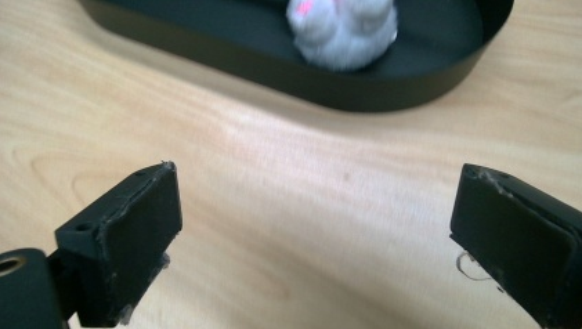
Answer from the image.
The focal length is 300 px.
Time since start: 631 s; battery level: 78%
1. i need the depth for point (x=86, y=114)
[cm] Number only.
17.6
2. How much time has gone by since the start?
631 seconds
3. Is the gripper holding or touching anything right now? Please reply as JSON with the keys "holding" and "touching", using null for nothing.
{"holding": null, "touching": null}
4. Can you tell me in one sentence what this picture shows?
Two black gripper fingers are open above a light wood-grain surface, with a dark tray at the top that has a fluffy greyish-white object with a bit of pink in it.
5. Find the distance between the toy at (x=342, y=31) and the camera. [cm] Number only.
14.6
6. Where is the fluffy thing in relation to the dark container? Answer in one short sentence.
The fluffy thing is inside the dark container.
